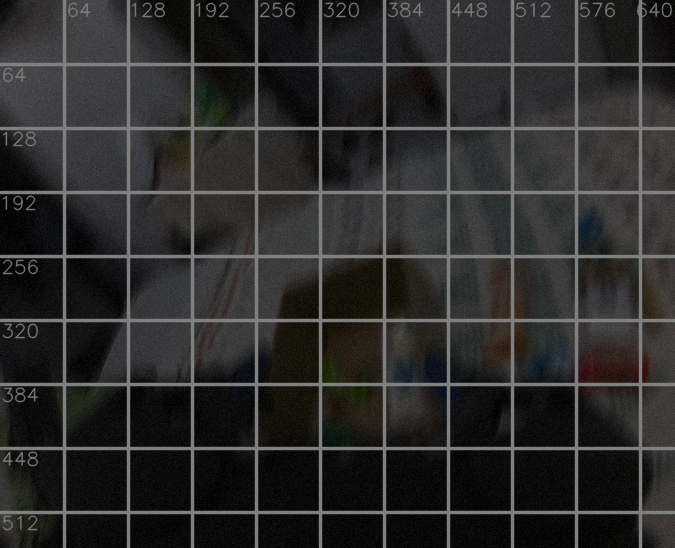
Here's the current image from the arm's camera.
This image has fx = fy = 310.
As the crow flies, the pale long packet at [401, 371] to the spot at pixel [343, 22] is 2.705 metres.
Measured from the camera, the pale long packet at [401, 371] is 0.281 metres away.
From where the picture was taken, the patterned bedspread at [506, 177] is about 0.421 metres away.
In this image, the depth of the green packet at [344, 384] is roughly 0.322 metres.
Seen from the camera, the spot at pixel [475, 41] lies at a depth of 1.011 metres.
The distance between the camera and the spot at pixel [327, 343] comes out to 0.403 metres.
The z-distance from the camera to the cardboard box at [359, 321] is 0.394 metres.
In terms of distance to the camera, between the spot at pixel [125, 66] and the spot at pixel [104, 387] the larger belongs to the spot at pixel [125, 66].
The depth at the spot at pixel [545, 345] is 0.251 metres.
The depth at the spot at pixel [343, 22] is 1.928 metres.
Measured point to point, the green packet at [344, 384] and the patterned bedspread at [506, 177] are 0.378 metres apart.
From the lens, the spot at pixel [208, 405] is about 0.069 metres away.
